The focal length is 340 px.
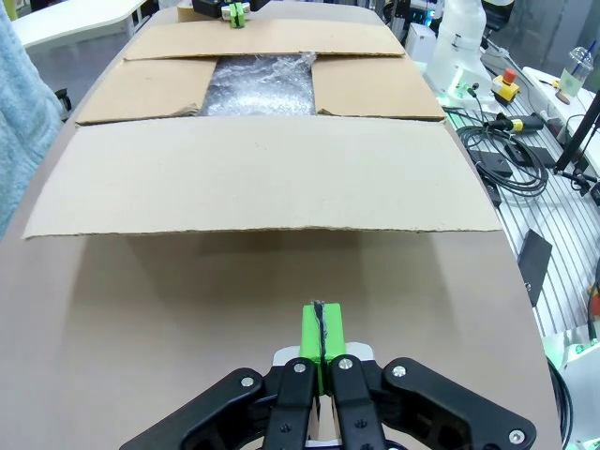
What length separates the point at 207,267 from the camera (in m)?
0.300

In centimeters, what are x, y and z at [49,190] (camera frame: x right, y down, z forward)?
(-18.8, -2.9, 20.8)

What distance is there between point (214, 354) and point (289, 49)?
324 mm

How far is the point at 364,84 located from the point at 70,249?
0.345 metres

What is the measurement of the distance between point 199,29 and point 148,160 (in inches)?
10.41

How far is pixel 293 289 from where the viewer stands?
0.293m

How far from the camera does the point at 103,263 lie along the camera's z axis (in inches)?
11.47

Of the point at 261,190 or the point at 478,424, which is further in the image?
the point at 261,190

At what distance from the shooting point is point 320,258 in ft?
1.028

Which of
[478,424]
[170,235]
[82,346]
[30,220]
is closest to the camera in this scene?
[478,424]

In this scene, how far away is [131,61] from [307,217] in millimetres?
306

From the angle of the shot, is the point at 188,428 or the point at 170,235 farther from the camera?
the point at 170,235

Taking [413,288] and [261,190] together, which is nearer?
[261,190]

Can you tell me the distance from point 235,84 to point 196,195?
181mm

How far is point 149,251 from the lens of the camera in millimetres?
305

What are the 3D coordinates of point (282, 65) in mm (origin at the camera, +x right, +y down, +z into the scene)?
(-17, -179, 341)

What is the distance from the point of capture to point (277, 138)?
25.1 centimetres

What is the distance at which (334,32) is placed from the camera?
1.281ft

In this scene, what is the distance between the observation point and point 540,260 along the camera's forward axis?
0.483 m

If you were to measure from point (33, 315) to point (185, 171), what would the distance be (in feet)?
0.717

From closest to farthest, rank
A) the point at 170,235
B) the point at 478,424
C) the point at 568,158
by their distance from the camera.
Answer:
the point at 478,424
the point at 170,235
the point at 568,158

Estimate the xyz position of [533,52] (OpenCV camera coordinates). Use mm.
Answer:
(2535, -1890, 2657)

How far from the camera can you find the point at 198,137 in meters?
0.248
